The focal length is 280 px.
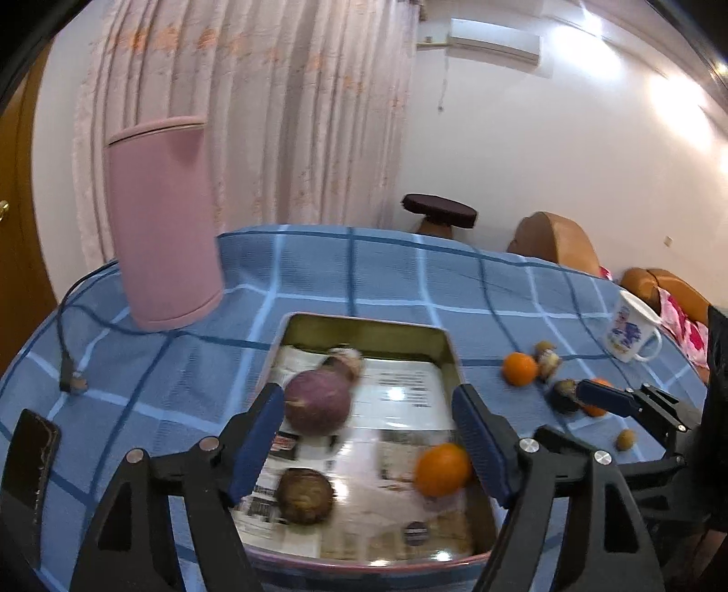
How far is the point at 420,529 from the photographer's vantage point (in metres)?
0.142

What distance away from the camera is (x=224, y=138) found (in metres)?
0.810

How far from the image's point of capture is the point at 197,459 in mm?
65

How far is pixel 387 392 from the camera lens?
0.243 m

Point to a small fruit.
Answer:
(626, 440)

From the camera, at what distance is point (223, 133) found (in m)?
0.797

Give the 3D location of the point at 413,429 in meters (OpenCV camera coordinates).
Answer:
(0.038, 0.094, 0.213)

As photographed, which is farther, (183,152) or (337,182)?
(337,182)

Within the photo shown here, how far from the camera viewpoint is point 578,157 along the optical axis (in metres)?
1.673

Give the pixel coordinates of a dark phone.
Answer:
(30, 465)

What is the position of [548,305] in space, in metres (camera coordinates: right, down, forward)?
(0.320, -0.016, 0.419)

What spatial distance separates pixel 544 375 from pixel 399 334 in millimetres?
180

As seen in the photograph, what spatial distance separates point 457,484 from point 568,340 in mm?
328

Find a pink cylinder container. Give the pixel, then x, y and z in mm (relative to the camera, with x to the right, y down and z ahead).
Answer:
(162, 223), at (-204, -90, 214)

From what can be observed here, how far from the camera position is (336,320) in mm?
254

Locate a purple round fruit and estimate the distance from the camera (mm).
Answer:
(317, 403), 171 mm

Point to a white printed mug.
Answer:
(630,335)

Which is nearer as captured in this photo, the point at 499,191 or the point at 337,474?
the point at 337,474

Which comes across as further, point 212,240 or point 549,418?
point 212,240

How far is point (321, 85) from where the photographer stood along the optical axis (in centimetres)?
109.0

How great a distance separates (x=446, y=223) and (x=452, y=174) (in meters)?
0.646

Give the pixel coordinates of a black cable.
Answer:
(65, 366)

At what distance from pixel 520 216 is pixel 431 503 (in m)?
2.656
